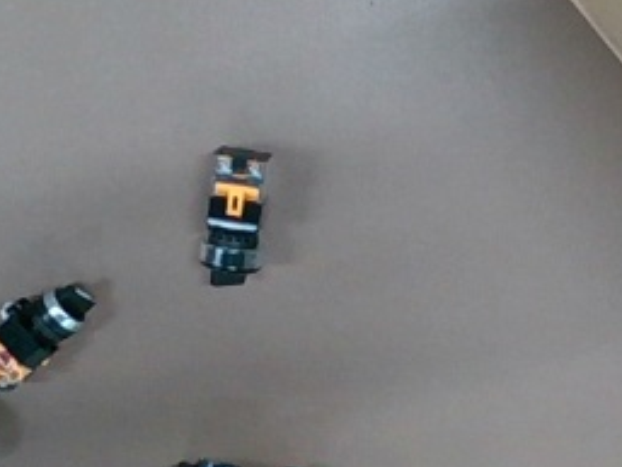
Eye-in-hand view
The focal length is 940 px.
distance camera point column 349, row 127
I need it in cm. 54.6 cm
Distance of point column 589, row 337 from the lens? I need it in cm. 55.8 cm
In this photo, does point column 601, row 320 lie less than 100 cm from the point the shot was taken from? yes
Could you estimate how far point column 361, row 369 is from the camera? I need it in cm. 56.8 cm
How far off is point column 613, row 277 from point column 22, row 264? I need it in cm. 35.1 cm
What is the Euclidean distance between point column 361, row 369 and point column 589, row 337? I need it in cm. 14.0 cm
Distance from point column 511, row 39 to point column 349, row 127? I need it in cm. 10.2 cm
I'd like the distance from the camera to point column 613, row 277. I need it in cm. 55.1 cm
